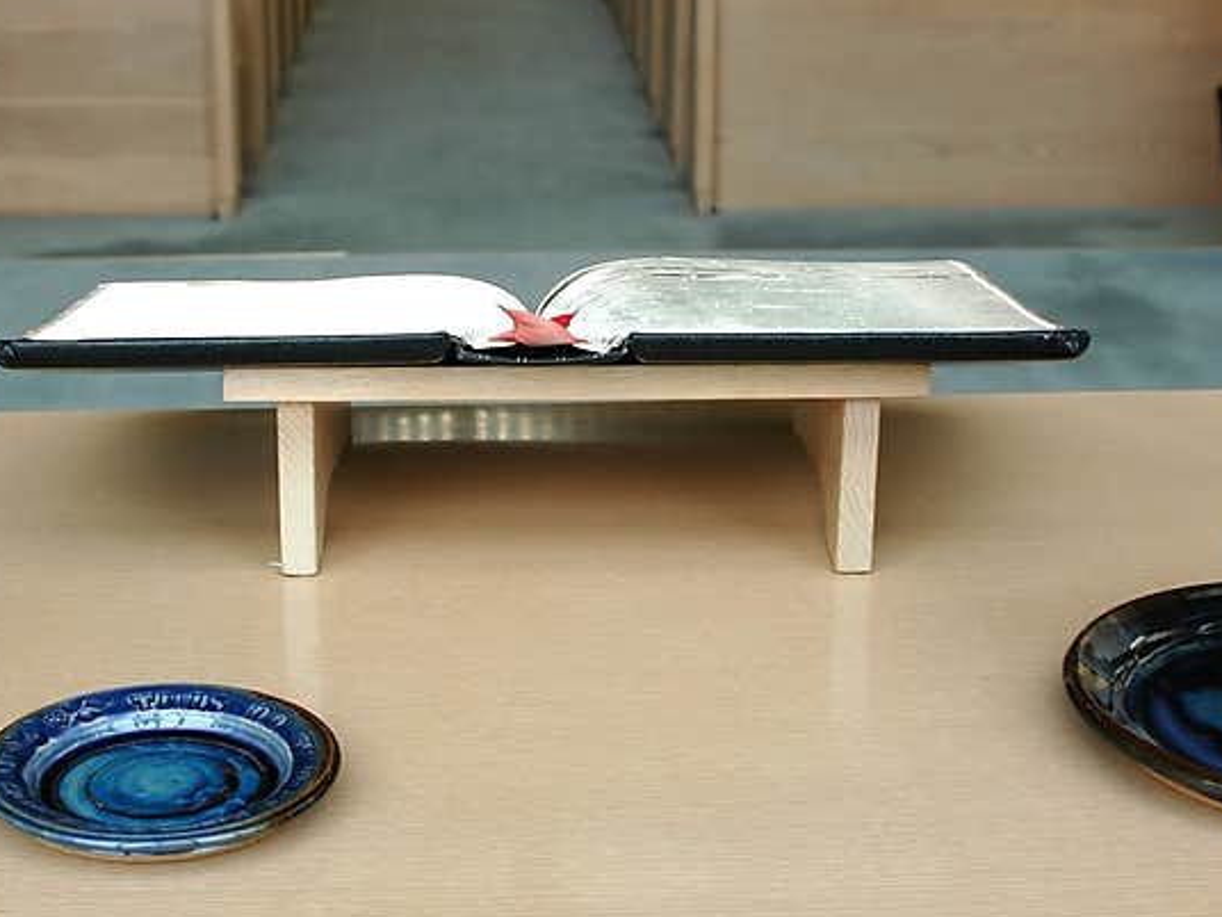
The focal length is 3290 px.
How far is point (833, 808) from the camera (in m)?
1.226
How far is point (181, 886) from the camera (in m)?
1.174
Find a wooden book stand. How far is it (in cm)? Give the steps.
Position in the image: (810, 395)
Endpoints: (229, 402), (919, 395)
Apparent span = √((919 − 229)² + (402 − 395)²) = 690 px
True span ≈ 29.9 cm
Depth = focal length × true span / apparent span = 3290 × 29.9 / 690 = 142.6 cm
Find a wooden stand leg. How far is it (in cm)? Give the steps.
Position in the image: (844, 475)
Endpoints: (837, 400), (856, 573)
Apparent span = √((856 − 837)² + (573 − 400)²) = 174 px
True span ≈ 7.7 cm
Depth = focal length × true span / apparent span = 3290 × 7.7 / 174 = 145.6 cm
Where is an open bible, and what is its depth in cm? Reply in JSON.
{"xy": [557, 320], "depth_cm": 151.1}
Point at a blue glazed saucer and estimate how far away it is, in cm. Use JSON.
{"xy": [158, 772], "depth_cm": 123.5}
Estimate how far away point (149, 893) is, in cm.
116.9
